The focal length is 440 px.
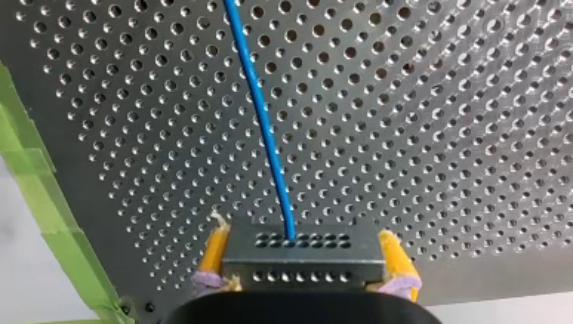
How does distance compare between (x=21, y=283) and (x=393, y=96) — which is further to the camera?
(x=21, y=283)

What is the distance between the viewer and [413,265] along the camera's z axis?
431 mm

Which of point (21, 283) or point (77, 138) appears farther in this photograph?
point (21, 283)

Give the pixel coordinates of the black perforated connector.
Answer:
(301, 253)

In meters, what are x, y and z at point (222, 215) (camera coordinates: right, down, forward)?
(-0.059, 0.050, 0.415)

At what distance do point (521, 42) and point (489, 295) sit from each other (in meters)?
0.26

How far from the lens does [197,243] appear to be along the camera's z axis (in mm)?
435

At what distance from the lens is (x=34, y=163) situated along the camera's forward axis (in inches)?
15.74

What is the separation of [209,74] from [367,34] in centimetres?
12.2

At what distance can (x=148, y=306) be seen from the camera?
0.49 m

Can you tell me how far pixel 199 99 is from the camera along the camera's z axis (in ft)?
1.17

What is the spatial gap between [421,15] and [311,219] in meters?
0.20

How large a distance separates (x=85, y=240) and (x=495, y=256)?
398 mm

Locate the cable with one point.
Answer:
(259, 105)

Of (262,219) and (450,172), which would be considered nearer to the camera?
(450,172)

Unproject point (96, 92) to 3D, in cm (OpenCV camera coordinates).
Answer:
(-15.0, -5.5, 36.0)

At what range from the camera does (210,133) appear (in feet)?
1.22

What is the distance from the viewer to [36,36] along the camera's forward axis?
0.34 metres

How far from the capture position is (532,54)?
320mm
